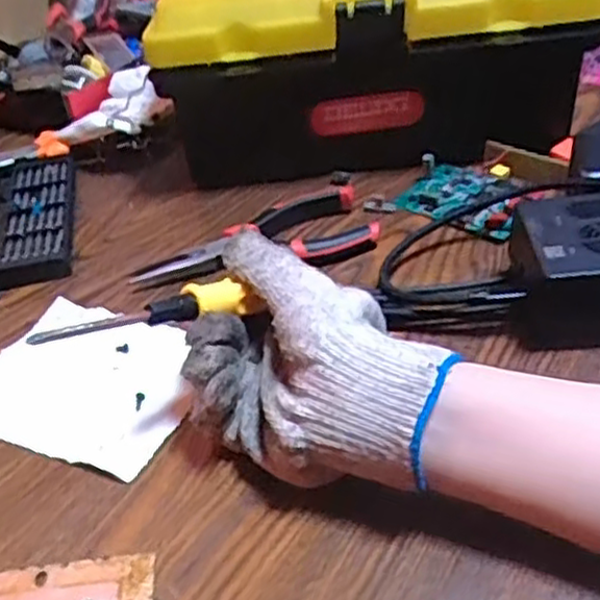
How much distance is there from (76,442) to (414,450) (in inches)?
7.28

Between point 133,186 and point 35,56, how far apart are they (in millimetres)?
170

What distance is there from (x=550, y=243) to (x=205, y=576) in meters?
0.24

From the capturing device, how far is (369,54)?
51.7 cm

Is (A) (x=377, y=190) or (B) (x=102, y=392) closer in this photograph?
(B) (x=102, y=392)

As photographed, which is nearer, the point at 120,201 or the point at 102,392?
the point at 102,392

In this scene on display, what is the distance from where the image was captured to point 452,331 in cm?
42.8

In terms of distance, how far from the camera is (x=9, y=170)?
0.61 meters

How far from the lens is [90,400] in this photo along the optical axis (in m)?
0.42

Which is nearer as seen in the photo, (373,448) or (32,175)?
(373,448)

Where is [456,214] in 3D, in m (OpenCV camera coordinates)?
(0.101, -0.055, 0.506)

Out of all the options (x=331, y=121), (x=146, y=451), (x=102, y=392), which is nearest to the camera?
(x=146, y=451)

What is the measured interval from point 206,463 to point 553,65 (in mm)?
341

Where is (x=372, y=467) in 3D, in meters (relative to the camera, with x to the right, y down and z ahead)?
(0.030, 0.069, 0.318)

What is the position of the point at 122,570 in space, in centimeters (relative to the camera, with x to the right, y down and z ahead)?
(-7.7, 11.7, 32.4)

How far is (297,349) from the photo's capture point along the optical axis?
0.33 m

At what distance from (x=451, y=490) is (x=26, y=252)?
33.4cm

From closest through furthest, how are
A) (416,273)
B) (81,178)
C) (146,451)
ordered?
1. (146,451)
2. (416,273)
3. (81,178)

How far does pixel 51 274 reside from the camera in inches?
19.76

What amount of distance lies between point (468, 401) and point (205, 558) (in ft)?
0.43

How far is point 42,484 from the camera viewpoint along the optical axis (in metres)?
0.37

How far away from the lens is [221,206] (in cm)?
55.2

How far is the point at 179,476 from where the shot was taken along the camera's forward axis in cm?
36.4
